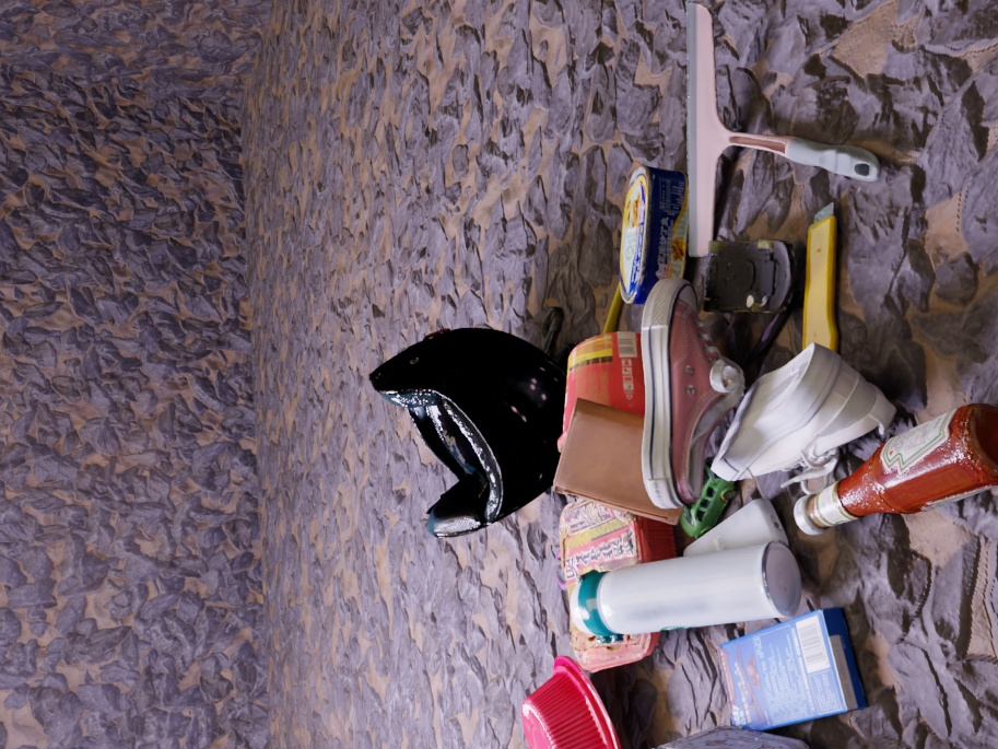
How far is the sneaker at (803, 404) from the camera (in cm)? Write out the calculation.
Edges: (719, 477), (863, 375)
Real span parallel to the image plane: about 15.1 cm
Span in the image = sqrt((863 - 719)^2 + (477 - 375)^2) = 176 px
Focal length: about 1000 px
Depth = focal length * real span / span in the image = 1000 * 15.1 / 176 = 85.8 cm
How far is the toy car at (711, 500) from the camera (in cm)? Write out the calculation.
Edges: (727, 480), (691, 539)
Real span parallel to the image plane: about 6.9 cm
Span in the image = sqrt((727 - 691)^2 + (539 - 480)^2) = 69 px
Depth = focal length * real span / span in the image = 1000 * 6.9 / 69 = 100.0 cm
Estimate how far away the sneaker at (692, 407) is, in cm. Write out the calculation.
Edges: (678, 277), (681, 508)
Real span parallel to the image plane: about 20.9 cm
Span in the image = sqrt((681 - 678)^2 + (508 - 277)^2) = 231 px
Depth = focal length * real span / span in the image = 1000 * 20.9 / 231 = 90.5 cm
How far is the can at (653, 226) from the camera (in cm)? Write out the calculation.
Edges: (650, 166), (642, 304)
Real span parallel to the image plane: about 14.7 cm
Span in the image = sqrt((650 - 642)^2 + (304 - 166)^2) = 138 px
Depth = focal length * real span / span in the image = 1000 * 14.7 / 138 = 106.5 cm
